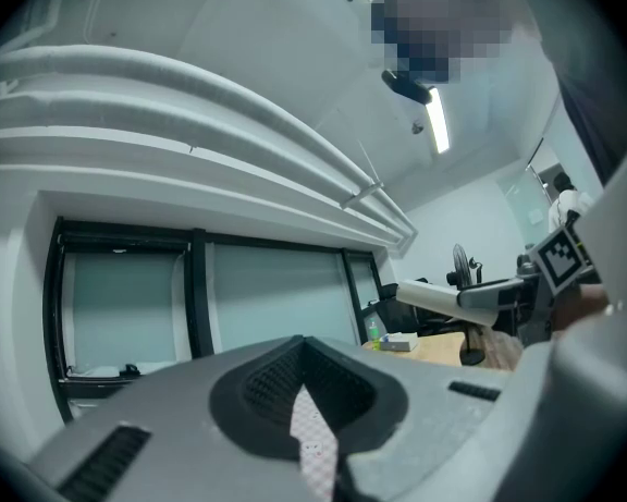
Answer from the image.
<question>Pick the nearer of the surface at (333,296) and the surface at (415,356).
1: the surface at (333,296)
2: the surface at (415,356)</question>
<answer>2</answer>
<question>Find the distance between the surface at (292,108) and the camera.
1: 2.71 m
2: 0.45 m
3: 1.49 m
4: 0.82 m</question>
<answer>3</answer>
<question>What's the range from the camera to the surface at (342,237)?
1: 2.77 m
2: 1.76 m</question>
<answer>2</answer>
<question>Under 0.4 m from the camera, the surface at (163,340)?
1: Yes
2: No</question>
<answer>2</answer>
